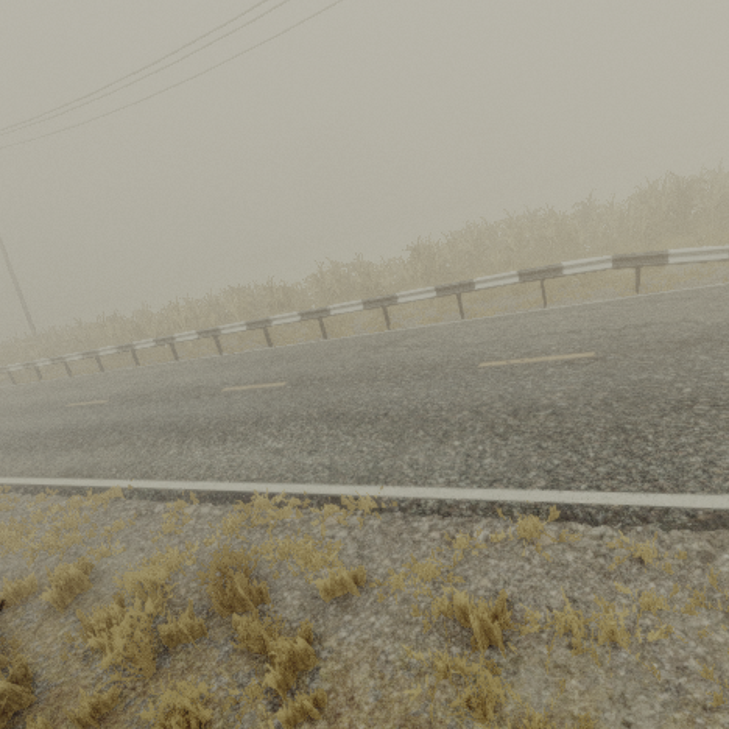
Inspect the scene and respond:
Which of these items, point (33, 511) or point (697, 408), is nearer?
point (697, 408)

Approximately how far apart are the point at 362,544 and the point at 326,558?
0.42m

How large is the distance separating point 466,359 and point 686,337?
3.29 metres

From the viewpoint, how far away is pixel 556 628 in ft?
11.7

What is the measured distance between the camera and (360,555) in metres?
5.09

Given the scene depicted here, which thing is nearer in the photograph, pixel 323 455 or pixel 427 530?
pixel 427 530

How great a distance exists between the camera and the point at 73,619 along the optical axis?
5150 millimetres

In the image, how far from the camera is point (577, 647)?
351 centimetres

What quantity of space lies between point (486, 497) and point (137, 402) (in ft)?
31.9

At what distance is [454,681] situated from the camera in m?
3.54

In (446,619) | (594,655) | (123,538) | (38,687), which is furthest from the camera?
(123,538)

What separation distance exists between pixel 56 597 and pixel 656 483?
6.39 m

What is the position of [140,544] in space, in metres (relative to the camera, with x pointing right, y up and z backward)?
(-2.93, -2.35, -6.28)

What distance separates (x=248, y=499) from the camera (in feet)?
21.6

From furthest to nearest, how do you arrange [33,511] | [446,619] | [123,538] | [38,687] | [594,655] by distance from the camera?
1. [33,511]
2. [123,538]
3. [38,687]
4. [446,619]
5. [594,655]

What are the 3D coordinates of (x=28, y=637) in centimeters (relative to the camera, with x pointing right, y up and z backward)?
(-358, -291, -503)

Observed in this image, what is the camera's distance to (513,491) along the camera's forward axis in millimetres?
5260

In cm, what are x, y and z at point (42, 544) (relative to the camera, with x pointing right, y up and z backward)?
(-468, -262, -691)

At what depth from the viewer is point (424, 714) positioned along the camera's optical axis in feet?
11.0

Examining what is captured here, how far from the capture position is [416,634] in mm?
3991

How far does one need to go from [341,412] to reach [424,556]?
370 centimetres

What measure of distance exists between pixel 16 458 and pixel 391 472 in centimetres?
906

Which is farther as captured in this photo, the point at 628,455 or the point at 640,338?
the point at 640,338
